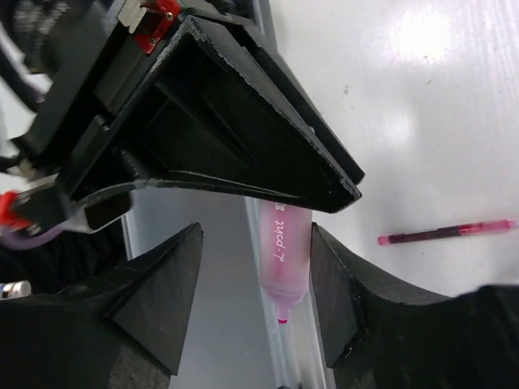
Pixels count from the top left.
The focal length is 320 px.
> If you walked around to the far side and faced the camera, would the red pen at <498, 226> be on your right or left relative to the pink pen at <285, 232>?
left
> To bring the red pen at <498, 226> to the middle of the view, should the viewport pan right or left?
right
